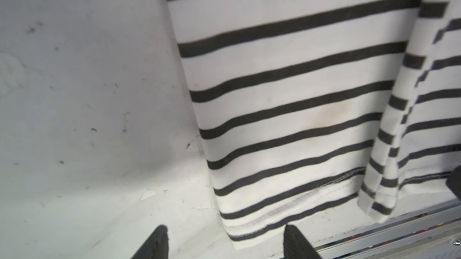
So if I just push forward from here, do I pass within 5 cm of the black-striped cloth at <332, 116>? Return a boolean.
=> False
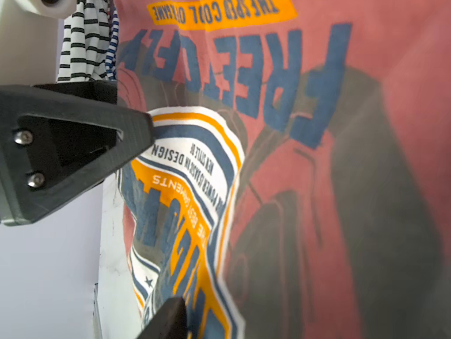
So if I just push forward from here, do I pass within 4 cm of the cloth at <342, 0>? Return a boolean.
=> False
